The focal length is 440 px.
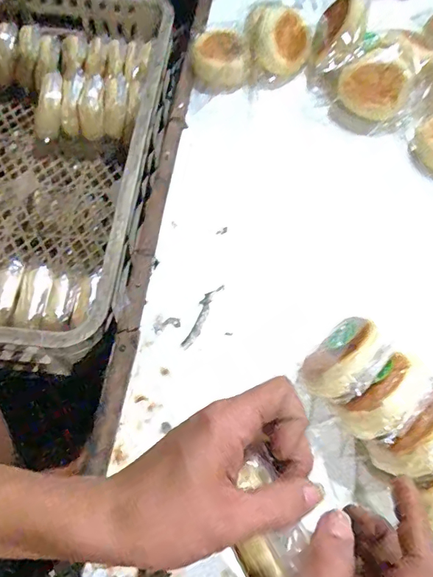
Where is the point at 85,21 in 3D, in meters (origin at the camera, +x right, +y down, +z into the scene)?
(-0.219, -0.445, 0.731)

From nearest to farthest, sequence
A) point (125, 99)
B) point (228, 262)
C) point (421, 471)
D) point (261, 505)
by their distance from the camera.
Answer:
point (261, 505) < point (421, 471) < point (228, 262) < point (125, 99)

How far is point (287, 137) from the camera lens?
57.9 cm

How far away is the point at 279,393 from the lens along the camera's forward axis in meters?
0.24

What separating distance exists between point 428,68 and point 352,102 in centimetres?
9.7

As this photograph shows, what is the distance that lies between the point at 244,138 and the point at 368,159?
164 mm

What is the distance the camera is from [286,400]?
0.24 meters

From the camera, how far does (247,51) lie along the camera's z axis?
0.58 metres

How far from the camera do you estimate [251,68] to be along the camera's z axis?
58.9 centimetres

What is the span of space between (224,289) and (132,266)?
104 millimetres

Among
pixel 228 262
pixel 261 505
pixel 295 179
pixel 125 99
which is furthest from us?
pixel 125 99

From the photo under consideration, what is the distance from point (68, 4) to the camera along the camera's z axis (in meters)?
0.70

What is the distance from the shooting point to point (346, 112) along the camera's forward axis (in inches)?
22.85

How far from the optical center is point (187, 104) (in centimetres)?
58.2

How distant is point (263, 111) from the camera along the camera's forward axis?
0.59 metres

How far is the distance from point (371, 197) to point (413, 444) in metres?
0.32

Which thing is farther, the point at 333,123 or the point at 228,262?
the point at 333,123

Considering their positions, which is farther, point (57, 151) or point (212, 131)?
point (57, 151)

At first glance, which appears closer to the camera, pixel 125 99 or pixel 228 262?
pixel 228 262

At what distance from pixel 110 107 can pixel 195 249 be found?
1.066 ft

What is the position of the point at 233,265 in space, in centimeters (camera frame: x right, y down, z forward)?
(1.9, -2.6, 49.1)

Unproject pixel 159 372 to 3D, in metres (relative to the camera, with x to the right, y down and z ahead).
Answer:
(-0.056, 0.082, 0.432)

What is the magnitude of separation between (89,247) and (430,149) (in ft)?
1.58
